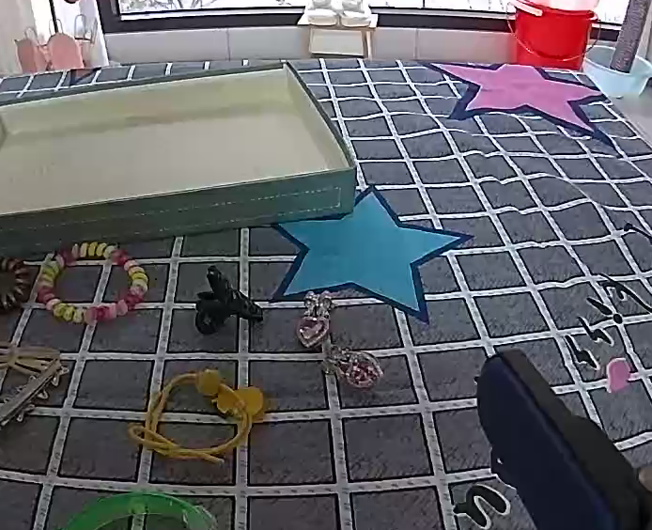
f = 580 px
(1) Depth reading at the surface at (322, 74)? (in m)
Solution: 0.590 metres.
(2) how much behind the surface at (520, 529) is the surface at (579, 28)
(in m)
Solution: 1.562 metres.
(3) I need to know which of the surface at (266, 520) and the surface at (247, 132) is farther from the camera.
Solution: The surface at (247, 132).
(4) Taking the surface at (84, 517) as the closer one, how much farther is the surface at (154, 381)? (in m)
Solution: 0.067 metres.
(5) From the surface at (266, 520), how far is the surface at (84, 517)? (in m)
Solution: 0.076 metres.
